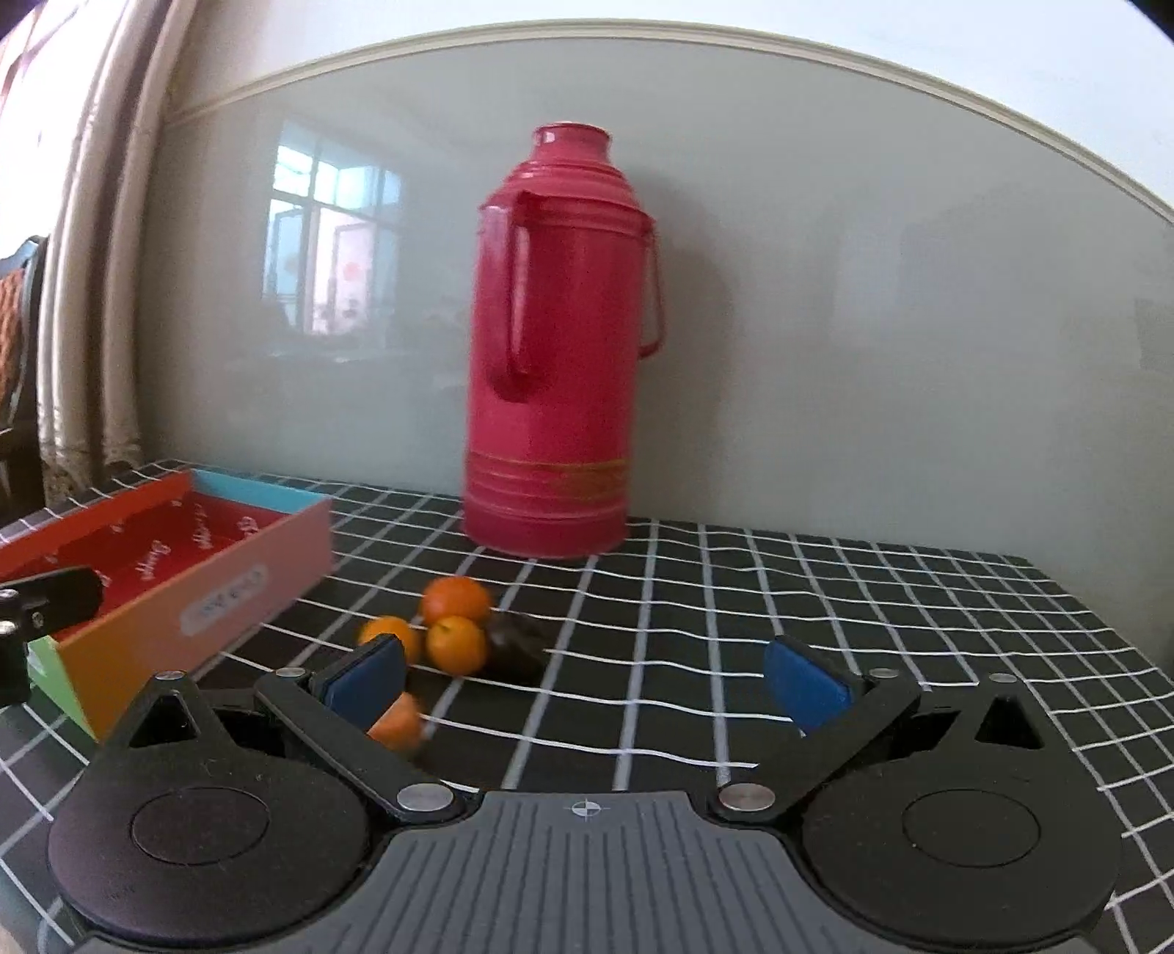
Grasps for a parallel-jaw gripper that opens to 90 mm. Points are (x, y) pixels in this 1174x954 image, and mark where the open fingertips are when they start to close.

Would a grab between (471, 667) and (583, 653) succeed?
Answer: No

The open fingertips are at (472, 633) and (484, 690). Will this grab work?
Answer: Yes

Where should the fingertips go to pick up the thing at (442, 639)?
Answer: [[415, 658], [558, 660]]

